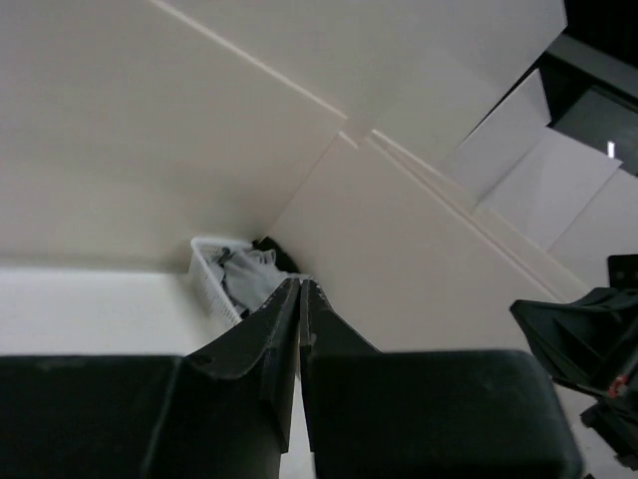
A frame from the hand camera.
How far back from the lens is the surface at (228, 74)? (Unit: cm)
Answer:
71.4cm
Depth estimate for the surface at (619, 461), please. (Unit: cm)
Answer:
42.3cm
What's the distance to the surface at (225, 45) from the camera position? (Unit: cm)
Answer:
67.2cm
Could you estimate how much farther the surface at (433, 196) is from the camera than the surface at (598, 432)? (Unit: cm)
Answer:
41.5cm
What distance separates the surface at (400, 84) from the camera? (Unit: cm)
Answer:
101.1cm
What depth would a depth sensor at the camera report for the surface at (88, 263)? (Unit: cm)
Answer:
83.5cm
